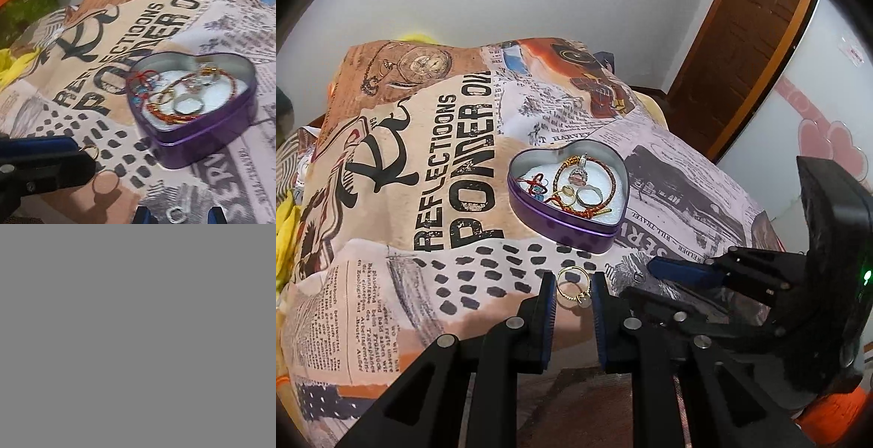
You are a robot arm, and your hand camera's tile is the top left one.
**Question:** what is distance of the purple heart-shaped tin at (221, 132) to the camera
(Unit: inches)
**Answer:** About 5.4 in.

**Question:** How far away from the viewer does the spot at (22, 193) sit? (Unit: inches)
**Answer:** 3.5 in from the camera.

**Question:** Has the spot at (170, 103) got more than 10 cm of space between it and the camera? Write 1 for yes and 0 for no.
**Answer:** 1

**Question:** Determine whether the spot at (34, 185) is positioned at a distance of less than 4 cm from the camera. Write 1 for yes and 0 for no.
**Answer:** 0

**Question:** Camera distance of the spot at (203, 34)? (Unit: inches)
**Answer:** Roughly 9.3 in.

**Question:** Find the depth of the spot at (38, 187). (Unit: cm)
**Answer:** Around 9.4 cm.

